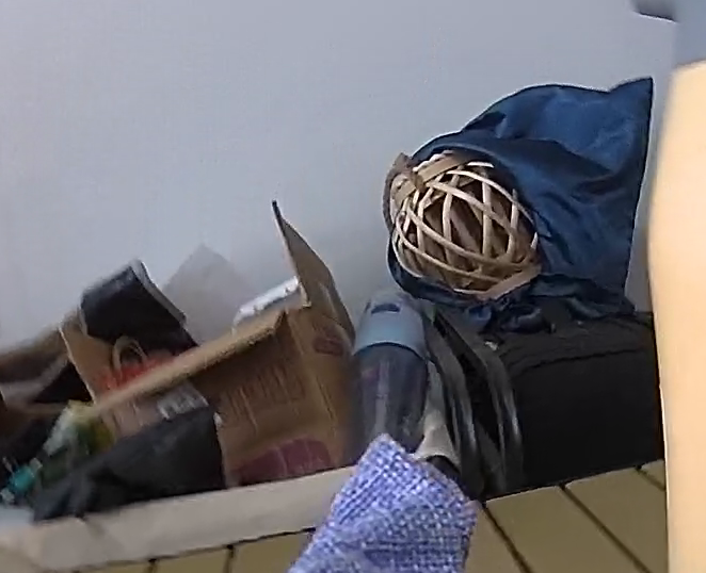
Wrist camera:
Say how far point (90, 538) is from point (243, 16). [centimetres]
78.4

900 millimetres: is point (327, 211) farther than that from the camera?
Yes

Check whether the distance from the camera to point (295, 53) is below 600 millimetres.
No

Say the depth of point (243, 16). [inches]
42.9

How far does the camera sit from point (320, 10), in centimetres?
110.0

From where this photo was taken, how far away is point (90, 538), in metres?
0.567

